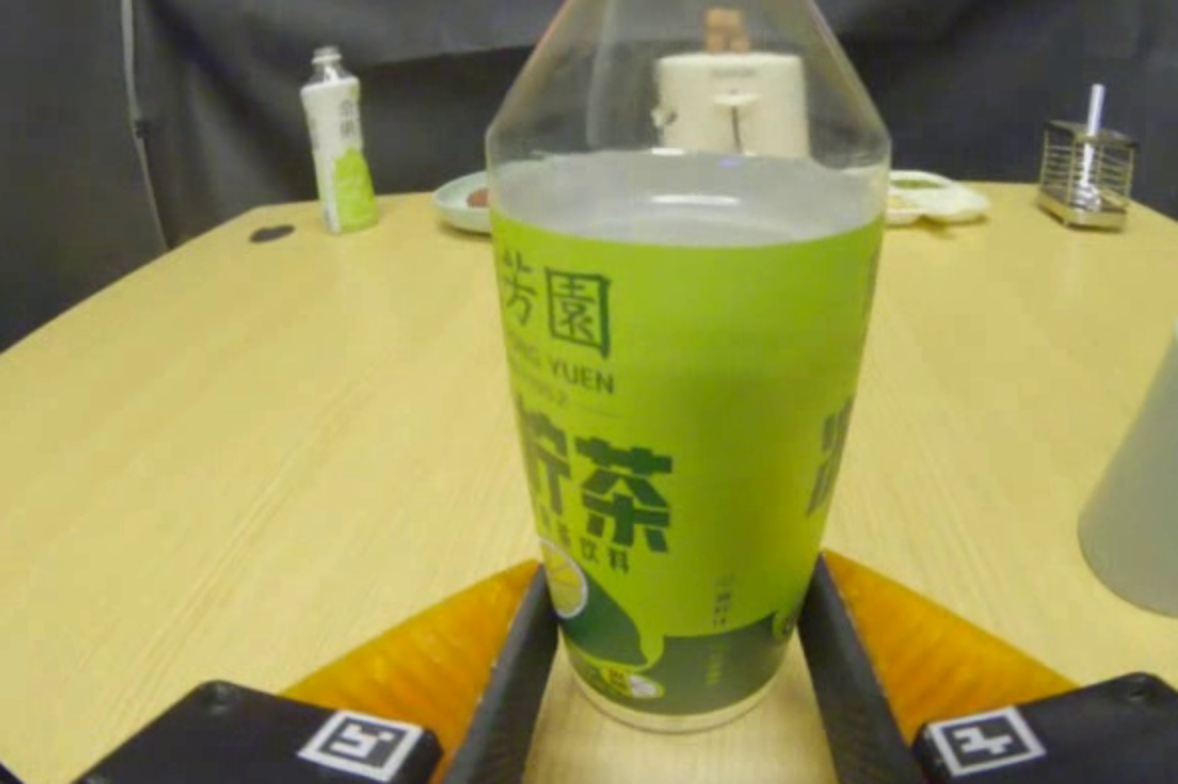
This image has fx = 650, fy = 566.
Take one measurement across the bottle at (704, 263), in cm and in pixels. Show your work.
Actual span ≈ 5.4 cm
Edge pixels: (496, 276), (877, 254)
Apparent span = sqrt((877 - 496)^2 + (276 - 254)^2) = 382 px
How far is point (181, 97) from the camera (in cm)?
66.0
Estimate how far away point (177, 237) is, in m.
0.742
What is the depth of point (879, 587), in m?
0.122
